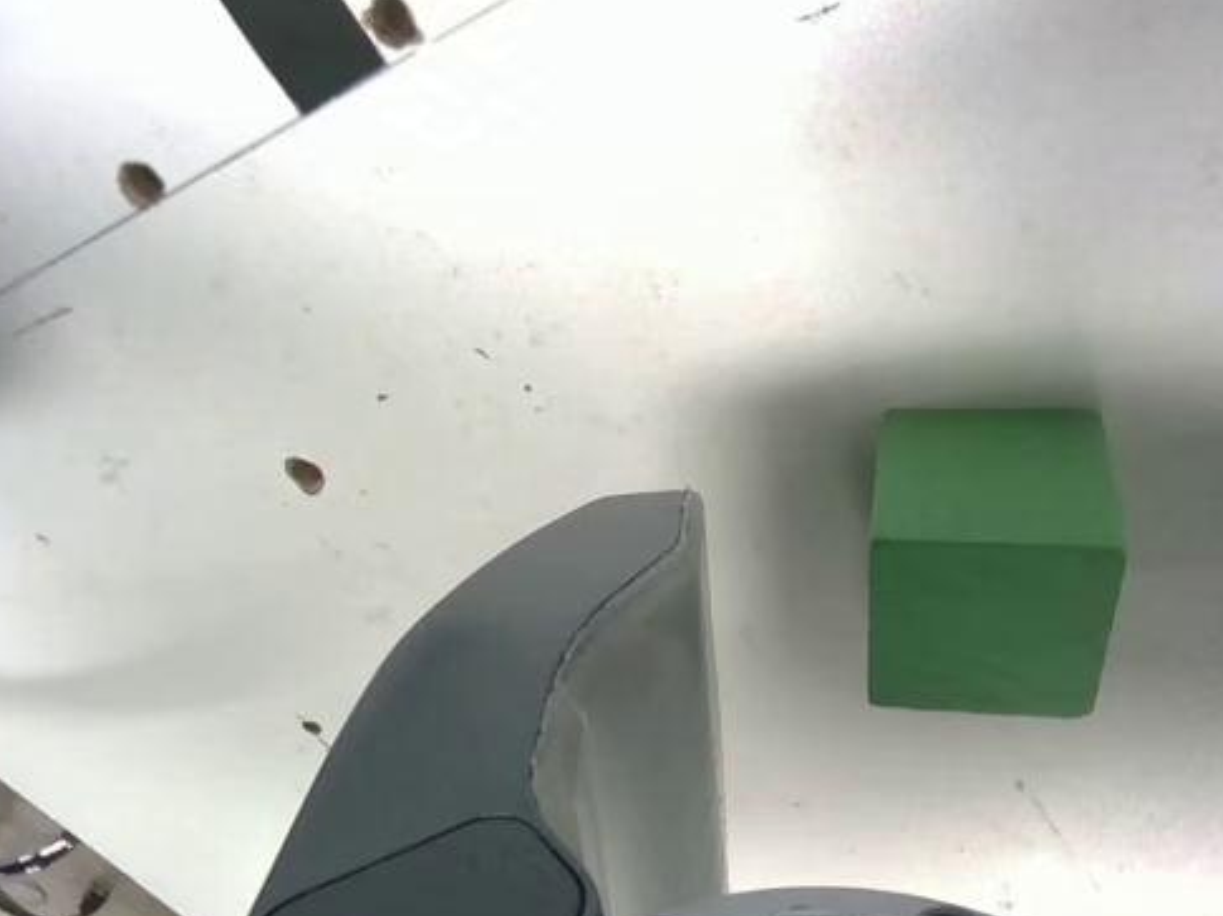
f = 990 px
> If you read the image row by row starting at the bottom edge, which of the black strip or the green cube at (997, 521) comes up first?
the green cube
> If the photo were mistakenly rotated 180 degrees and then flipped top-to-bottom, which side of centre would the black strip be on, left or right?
right
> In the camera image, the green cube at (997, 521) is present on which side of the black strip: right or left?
right
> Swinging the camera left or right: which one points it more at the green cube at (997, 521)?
right
